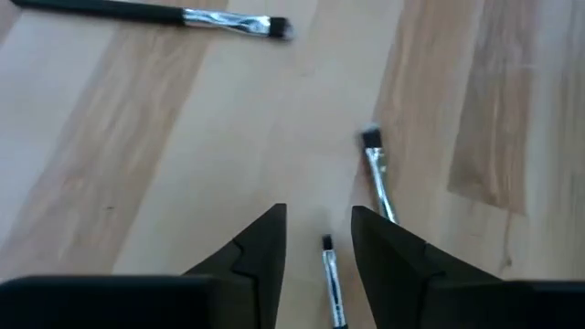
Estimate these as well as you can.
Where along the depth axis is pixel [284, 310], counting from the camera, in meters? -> 0.125 m
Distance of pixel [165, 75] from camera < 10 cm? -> no
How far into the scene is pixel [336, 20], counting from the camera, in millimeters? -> 155 mm
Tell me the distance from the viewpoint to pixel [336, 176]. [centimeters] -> 13.8 cm
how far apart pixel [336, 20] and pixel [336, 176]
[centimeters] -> 8.2 cm
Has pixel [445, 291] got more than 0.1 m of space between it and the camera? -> no
